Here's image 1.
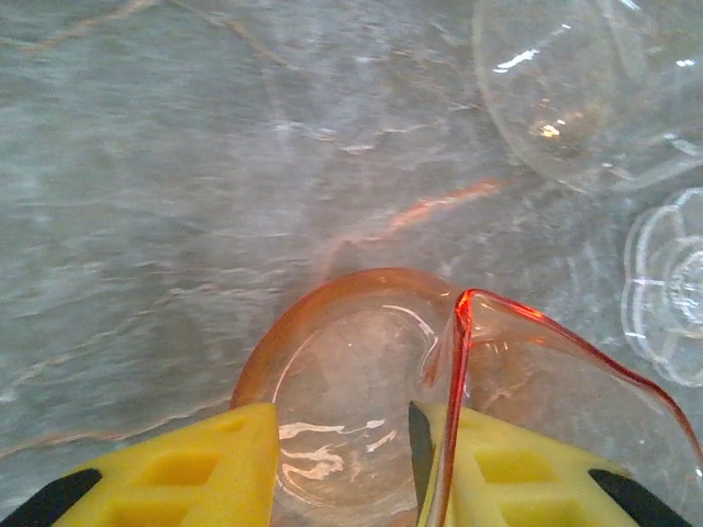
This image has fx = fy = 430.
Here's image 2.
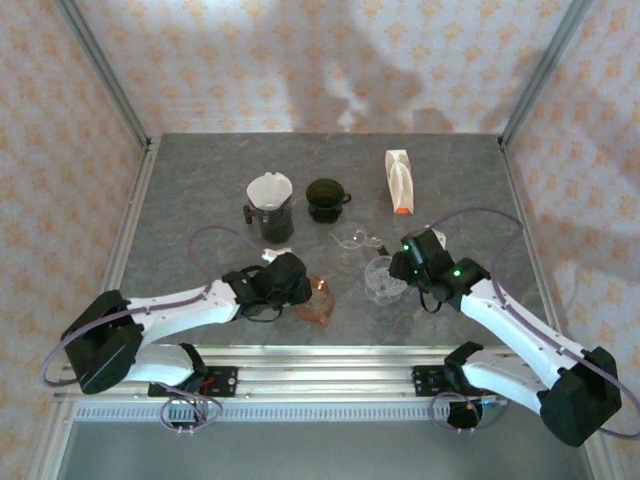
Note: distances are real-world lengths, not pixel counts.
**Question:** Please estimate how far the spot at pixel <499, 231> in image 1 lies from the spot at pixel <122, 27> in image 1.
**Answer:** 0.147 metres

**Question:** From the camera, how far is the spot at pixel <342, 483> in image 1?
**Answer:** 0.151 metres

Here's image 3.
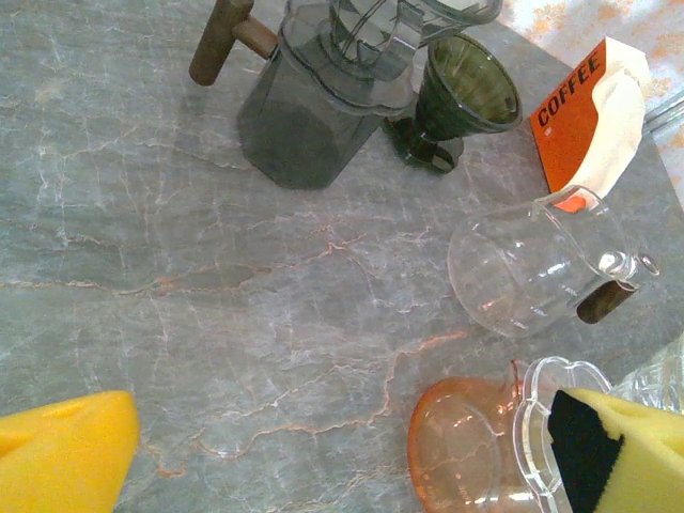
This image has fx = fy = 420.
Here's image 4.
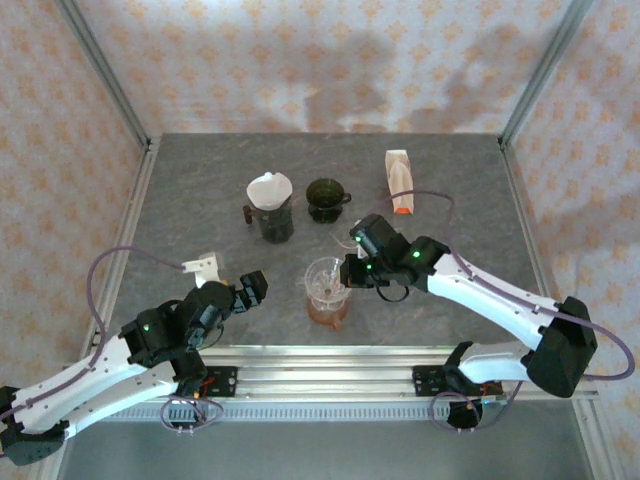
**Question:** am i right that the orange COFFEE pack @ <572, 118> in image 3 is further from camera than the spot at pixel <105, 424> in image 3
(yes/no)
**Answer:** yes

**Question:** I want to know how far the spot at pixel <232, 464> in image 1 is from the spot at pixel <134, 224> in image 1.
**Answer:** 0.084 metres

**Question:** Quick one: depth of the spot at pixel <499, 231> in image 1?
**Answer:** 0.176 metres

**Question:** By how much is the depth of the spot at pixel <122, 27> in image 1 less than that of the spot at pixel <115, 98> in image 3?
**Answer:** 0.161 metres

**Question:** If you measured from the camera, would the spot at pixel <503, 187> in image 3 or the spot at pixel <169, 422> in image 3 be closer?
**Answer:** the spot at pixel <169, 422> in image 3

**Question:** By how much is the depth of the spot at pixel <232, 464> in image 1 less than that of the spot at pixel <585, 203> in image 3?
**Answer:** 0.253 metres

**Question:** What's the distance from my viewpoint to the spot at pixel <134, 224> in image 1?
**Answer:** 0.124 metres

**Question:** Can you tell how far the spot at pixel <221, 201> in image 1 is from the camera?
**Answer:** 0.133 metres

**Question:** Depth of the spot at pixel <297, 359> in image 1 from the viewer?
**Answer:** 0.145 metres

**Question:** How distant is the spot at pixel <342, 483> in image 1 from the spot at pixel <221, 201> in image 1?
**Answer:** 0.105 metres

